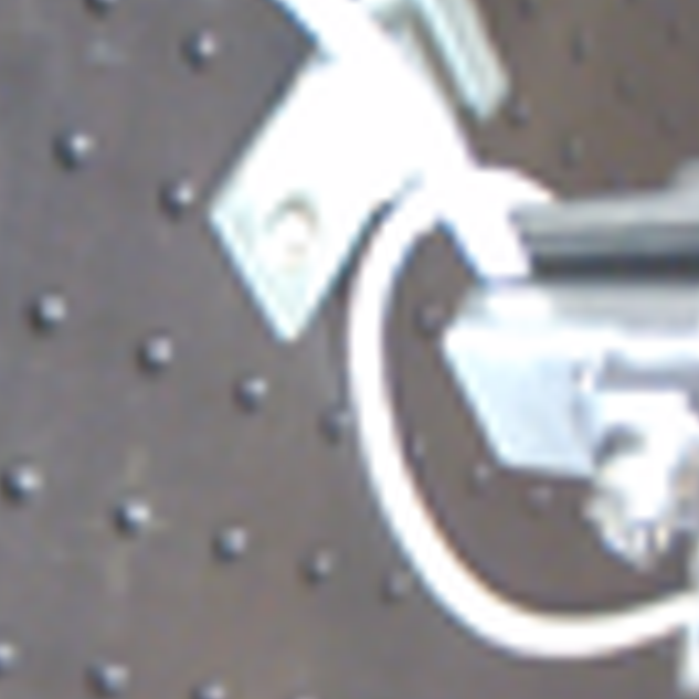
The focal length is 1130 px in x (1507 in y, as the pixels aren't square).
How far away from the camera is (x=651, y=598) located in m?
0.336

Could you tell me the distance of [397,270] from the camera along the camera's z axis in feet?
0.867

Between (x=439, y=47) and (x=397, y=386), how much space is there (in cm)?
6.0

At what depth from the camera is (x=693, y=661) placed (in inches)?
13.63

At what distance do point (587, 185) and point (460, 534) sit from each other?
8.8 cm

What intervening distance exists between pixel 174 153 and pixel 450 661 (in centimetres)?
11.9

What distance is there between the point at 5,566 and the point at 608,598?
18.7 cm

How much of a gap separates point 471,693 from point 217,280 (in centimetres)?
10.9

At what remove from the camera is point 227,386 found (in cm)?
23.2

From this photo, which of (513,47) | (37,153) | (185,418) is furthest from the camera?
(513,47)

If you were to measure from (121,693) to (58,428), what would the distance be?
0.042 m

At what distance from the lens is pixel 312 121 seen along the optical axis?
24.3 centimetres

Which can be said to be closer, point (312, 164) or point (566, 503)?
point (312, 164)

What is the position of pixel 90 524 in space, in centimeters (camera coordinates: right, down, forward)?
(-4.9, 2.5, 21.1)

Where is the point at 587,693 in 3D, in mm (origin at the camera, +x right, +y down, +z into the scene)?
(69, 74, 315)

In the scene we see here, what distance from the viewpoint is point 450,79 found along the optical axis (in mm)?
256

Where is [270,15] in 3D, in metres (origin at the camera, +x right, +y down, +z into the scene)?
(-0.017, -0.054, 0.240)

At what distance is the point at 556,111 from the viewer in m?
0.306

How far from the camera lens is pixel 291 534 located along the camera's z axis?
243mm

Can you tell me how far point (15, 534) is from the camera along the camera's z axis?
20.0cm

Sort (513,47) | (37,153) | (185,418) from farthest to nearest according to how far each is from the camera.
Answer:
(513,47) → (185,418) → (37,153)

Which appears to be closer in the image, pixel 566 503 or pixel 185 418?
pixel 185 418
